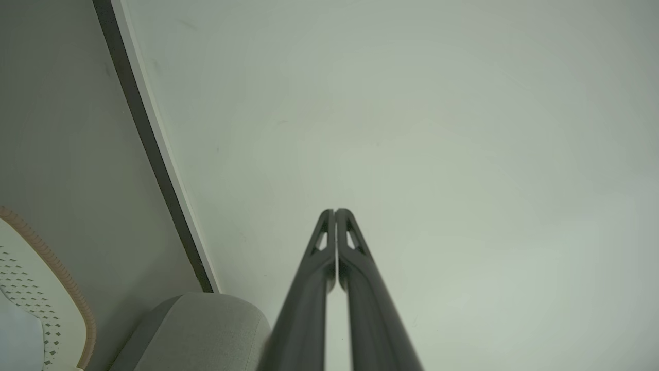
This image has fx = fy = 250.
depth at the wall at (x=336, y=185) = 70 centimetres
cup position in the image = Not found
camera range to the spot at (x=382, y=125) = 61 centimetres
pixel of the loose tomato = Not in this picture
